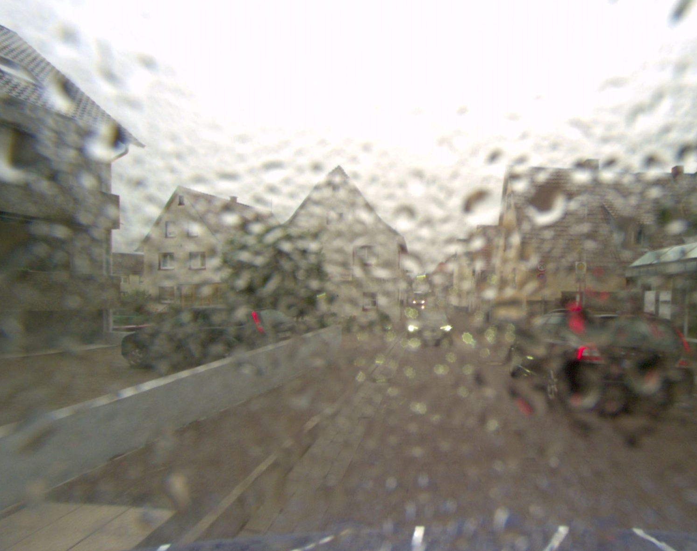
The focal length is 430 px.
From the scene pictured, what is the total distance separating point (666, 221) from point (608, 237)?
13.5ft

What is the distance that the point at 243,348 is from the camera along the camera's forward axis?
9501 millimetres

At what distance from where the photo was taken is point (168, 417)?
4.56 m

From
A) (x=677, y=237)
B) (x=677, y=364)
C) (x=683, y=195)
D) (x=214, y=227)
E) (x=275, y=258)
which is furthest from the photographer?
(x=214, y=227)

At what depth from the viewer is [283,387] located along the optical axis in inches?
306

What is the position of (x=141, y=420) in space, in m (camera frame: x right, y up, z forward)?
(-1.84, -1.35, 4.18)

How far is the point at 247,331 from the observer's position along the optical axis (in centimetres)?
954

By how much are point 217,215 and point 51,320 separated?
74.6 ft

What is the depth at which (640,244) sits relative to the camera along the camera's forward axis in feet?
72.9

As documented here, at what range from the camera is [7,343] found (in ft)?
49.0

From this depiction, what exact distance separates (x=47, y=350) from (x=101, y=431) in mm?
14462

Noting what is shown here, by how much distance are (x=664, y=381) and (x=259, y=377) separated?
5646mm

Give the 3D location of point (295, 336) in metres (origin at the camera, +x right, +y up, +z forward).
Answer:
(-1.15, -1.44, 10.26)

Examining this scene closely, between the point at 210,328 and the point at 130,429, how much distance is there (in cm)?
657

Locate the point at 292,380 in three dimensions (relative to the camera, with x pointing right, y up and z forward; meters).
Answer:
(-0.98, -2.00, 8.23)

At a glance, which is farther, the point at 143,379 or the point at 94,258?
the point at 94,258

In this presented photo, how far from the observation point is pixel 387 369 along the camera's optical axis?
36.1 feet

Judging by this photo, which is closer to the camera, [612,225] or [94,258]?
[94,258]

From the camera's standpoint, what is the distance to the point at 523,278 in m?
23.1

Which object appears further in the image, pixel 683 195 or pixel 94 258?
pixel 683 195

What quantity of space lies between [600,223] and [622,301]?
6.36 metres

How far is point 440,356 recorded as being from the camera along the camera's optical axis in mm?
12903

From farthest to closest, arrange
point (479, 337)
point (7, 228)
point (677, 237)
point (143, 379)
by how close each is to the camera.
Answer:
1. point (677, 237)
2. point (479, 337)
3. point (7, 228)
4. point (143, 379)
